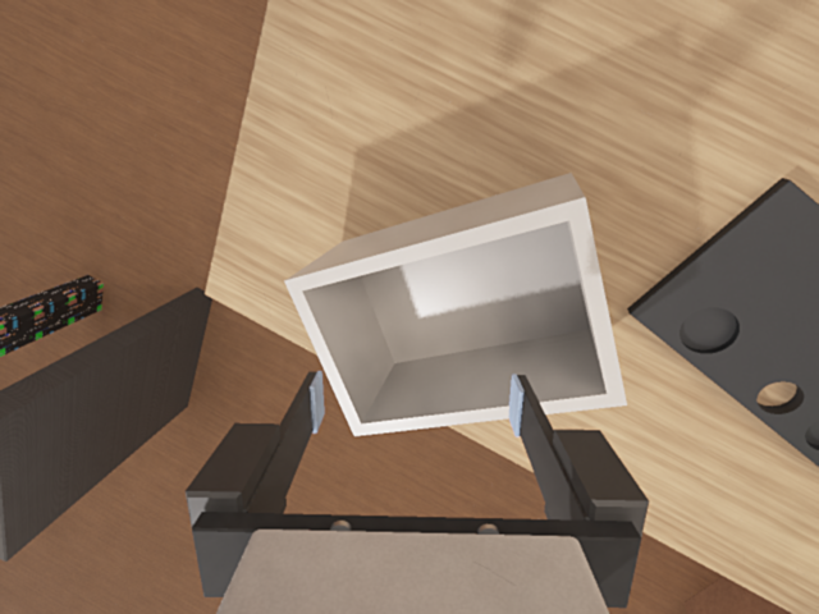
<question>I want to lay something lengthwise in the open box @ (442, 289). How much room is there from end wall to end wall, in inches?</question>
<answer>~6.0 in</answer>
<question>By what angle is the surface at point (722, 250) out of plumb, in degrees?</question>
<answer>~90°</answer>
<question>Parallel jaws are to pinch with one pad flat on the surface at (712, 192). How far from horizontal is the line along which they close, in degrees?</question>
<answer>~90°</answer>
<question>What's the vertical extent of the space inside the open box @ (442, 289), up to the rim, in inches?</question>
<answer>~3.1 in</answer>
